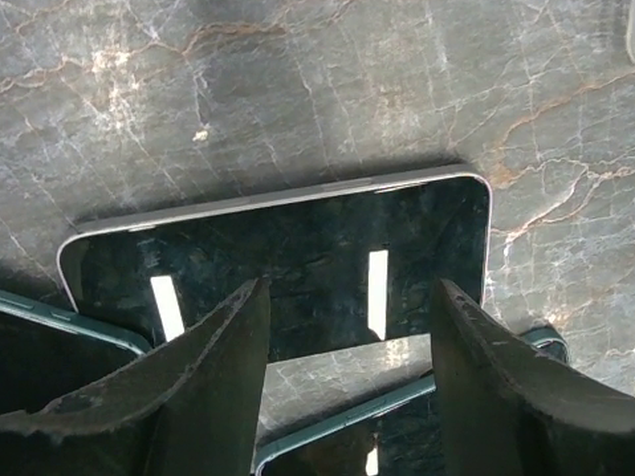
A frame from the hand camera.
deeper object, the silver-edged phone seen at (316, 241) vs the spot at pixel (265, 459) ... spot at pixel (265, 459)
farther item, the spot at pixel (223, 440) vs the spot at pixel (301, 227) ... spot at pixel (301, 227)
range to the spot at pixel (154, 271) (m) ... 0.195
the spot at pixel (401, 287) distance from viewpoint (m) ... 0.214
